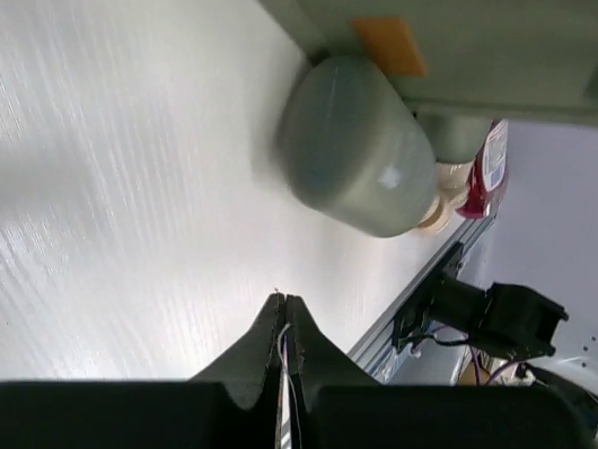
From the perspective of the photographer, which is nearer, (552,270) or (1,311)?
(1,311)

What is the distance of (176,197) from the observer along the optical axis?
204mm

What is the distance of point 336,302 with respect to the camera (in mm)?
382

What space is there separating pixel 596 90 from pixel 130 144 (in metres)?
0.213

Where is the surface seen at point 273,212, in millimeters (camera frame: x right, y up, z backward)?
(-15, 7, -268)

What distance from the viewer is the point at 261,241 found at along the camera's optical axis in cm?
26.7

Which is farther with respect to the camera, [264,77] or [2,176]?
[264,77]

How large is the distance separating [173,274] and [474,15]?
17.7 centimetres

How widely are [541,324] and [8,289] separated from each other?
20.72 inches

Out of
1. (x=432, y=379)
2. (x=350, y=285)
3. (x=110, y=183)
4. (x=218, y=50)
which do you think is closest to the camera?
(x=432, y=379)

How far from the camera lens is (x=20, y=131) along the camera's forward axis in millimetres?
143

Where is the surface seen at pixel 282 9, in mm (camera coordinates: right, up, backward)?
(-8, 106, -220)

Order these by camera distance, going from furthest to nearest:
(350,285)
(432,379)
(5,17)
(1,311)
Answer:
(350,285), (1,311), (5,17), (432,379)

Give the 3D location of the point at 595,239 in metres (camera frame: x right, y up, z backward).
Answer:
(0.498, -0.026, -0.738)

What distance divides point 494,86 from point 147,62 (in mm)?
175

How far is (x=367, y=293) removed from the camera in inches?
17.00

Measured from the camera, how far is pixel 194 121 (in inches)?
7.84

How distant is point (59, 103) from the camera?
15.0cm

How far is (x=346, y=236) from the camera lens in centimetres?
35.8

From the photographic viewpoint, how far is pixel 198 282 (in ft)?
0.763

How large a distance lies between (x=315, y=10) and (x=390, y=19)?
0.126 ft

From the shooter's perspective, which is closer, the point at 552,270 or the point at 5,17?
the point at 5,17

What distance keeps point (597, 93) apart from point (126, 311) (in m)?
0.243
